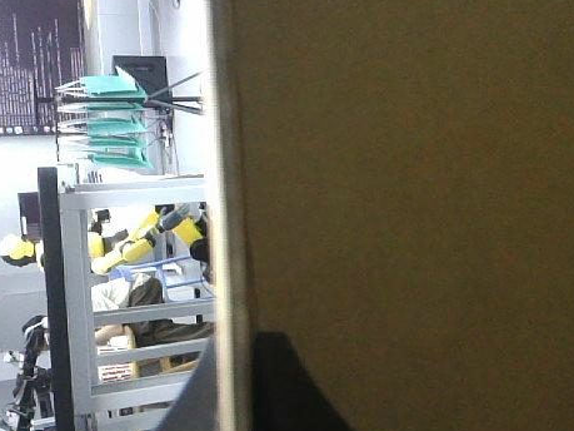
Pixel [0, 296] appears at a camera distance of 180.8 in.
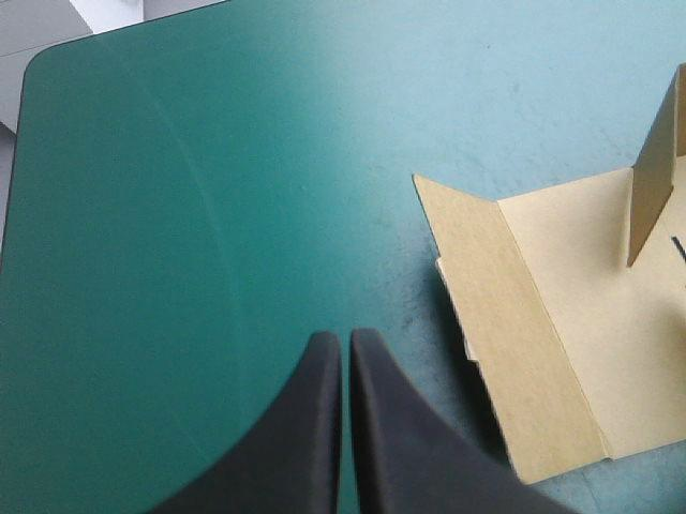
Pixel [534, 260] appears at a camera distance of 14.6 in.
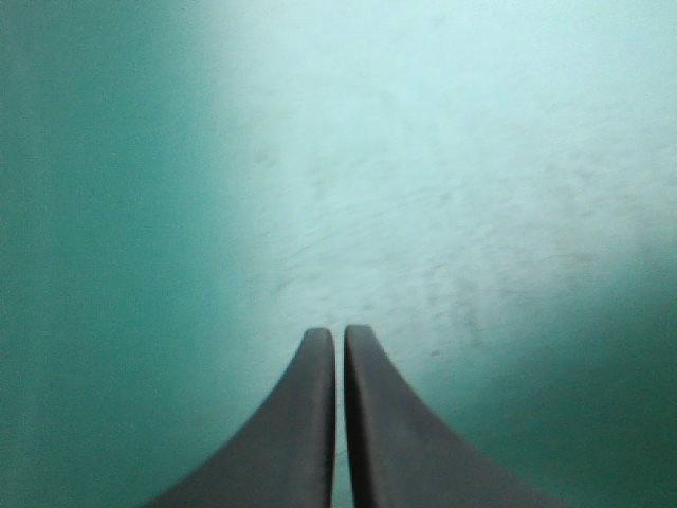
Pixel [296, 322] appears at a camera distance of 11.0 in.
